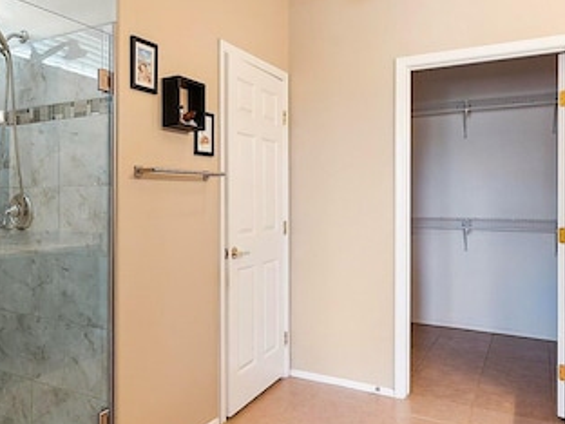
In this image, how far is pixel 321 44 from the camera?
378 cm

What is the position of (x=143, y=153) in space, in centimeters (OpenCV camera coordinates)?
(-65, -27, 245)

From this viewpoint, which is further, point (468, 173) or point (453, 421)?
point (468, 173)

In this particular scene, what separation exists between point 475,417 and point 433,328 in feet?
6.79

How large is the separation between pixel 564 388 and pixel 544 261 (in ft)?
6.56

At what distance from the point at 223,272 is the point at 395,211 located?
3.93 ft

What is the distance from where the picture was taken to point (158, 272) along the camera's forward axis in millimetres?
2576

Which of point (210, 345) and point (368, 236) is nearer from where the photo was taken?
point (210, 345)

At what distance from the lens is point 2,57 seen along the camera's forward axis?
7.47 feet

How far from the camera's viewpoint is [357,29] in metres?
3.67

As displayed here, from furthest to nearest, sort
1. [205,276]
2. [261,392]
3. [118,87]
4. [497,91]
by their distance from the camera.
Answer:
[497,91]
[261,392]
[205,276]
[118,87]

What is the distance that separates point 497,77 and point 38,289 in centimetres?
435

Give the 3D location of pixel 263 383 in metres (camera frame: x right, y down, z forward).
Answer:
(-0.14, 1.11, 3.58)

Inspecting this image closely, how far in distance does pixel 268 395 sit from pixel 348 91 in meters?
2.06

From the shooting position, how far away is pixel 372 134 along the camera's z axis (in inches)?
143

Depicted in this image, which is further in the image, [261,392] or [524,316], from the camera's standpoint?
[524,316]

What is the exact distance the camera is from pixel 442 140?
5.44 m

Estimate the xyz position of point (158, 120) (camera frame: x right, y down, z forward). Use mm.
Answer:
(-606, -443, 2553)

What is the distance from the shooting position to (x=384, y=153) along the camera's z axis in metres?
3.60

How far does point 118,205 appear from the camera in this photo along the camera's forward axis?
2304 mm

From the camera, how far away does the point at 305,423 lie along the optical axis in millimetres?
3192

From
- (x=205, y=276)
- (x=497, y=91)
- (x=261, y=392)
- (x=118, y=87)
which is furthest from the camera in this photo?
(x=497, y=91)

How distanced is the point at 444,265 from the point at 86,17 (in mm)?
4183
